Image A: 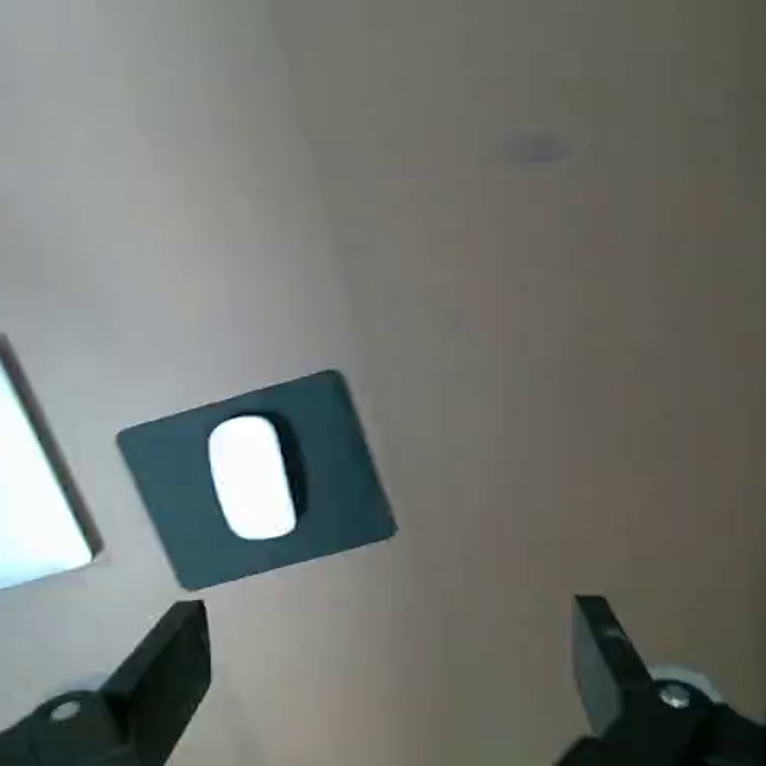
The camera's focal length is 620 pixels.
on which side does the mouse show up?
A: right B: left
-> B
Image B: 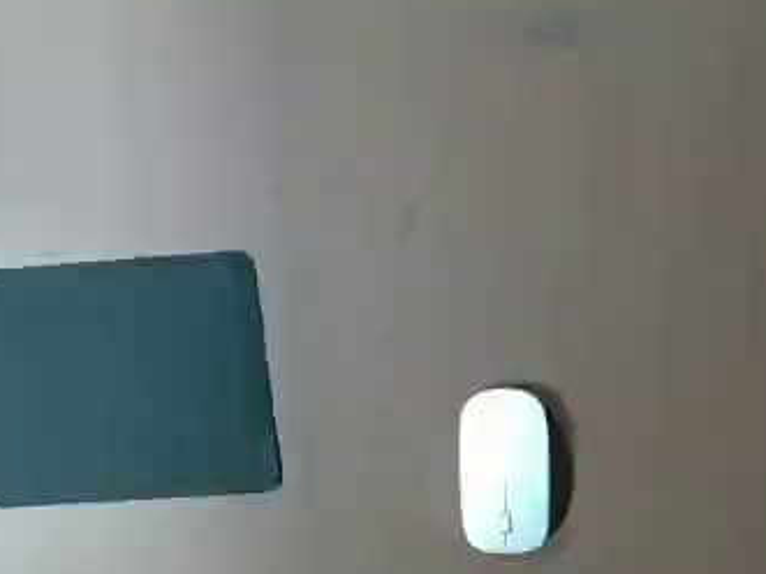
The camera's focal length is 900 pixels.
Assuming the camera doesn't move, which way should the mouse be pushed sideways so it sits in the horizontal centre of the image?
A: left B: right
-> A
